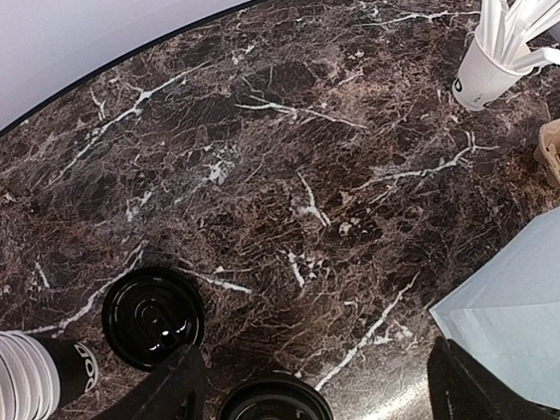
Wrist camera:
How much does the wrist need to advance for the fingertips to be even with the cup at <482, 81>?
34.4 cm.
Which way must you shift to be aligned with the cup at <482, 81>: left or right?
Right.
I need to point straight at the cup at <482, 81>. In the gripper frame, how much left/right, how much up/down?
Right: 21.6 cm / up: 4.9 cm.
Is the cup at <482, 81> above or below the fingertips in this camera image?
Above.
